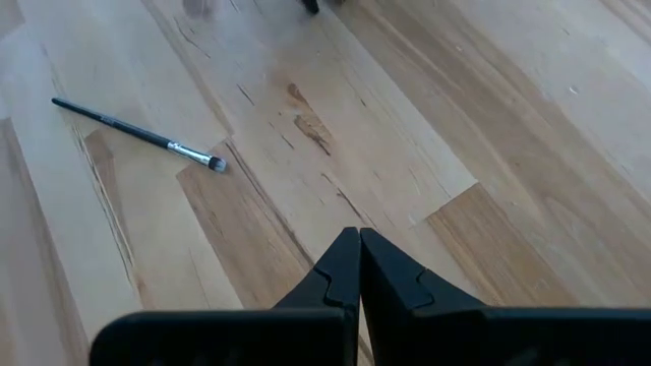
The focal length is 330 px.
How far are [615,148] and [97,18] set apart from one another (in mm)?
327

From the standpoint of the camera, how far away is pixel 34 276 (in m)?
0.196

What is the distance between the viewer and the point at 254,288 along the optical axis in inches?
6.64

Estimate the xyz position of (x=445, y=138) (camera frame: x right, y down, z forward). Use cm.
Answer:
(5.7, -2.3, 16.6)

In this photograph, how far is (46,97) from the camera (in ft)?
0.746

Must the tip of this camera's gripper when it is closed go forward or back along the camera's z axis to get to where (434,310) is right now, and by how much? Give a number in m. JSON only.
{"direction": "back", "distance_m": 0.052}

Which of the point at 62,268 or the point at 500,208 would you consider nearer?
the point at 500,208

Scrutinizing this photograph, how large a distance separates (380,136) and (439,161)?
0.032 metres

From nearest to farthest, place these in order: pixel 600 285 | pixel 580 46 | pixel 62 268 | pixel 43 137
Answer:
pixel 600 285, pixel 580 46, pixel 62 268, pixel 43 137

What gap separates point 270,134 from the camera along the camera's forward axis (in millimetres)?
186

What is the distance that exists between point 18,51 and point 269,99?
20.9cm

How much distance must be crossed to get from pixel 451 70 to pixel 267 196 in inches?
4.66

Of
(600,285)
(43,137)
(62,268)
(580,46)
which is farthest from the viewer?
(43,137)

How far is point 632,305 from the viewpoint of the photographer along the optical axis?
135mm

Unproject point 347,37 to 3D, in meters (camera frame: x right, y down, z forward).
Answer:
(0.009, -0.085, 0.191)

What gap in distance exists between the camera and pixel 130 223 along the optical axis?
19.1 cm

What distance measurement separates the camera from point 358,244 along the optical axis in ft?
0.296

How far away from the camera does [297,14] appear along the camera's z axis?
0.660 ft

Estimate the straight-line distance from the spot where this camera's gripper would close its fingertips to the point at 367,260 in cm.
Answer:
2.4

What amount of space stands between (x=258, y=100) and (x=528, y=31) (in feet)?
0.491

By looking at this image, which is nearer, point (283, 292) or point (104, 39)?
point (283, 292)

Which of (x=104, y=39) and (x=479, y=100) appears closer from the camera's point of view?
(x=479, y=100)

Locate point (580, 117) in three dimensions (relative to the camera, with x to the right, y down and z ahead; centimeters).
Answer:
(11.8, -3.1, 15.5)

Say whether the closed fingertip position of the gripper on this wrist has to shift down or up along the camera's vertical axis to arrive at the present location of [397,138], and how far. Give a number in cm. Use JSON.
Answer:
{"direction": "up", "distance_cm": 4.2}

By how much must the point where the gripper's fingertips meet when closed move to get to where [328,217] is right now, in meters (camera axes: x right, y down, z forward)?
(-0.012, -0.001, 0.060)

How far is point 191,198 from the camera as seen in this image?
18.7cm
